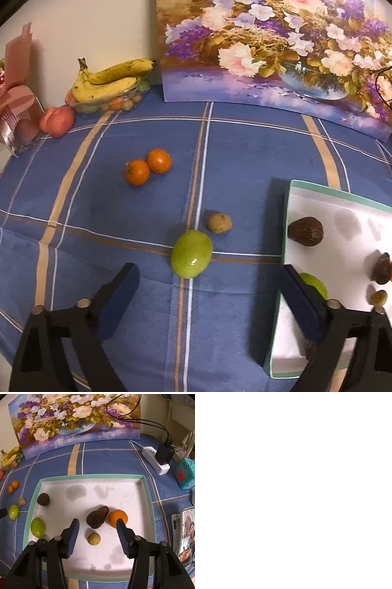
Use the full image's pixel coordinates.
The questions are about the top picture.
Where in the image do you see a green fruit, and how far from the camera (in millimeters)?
(191,253), 168 millimeters

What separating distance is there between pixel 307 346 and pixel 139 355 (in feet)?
0.63

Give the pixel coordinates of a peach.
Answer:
(57, 120)

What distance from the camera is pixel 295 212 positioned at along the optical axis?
0.696 ft

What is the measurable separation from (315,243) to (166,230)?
0.18m

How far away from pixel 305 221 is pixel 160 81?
0.45 meters

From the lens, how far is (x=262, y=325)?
152 millimetres

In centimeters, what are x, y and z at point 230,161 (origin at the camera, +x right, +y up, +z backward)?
(4.9, 5.0, -25.8)

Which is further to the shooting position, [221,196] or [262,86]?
[262,86]

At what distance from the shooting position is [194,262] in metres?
0.17

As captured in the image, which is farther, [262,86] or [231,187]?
[262,86]

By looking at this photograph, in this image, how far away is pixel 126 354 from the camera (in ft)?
0.46

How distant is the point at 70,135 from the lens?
1.112ft

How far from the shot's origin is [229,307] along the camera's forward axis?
16.7 centimetres

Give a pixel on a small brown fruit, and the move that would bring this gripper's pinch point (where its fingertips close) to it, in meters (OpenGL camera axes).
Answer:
[218,223], offset (0.017, 0.016, -0.070)

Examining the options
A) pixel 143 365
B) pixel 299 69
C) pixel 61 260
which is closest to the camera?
pixel 143 365

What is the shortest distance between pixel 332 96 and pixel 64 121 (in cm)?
58.9

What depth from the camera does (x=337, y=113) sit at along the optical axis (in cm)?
29.1

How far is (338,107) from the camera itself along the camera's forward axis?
282 mm

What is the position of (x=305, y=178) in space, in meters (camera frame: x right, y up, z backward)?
(0.157, 0.029, -0.234)
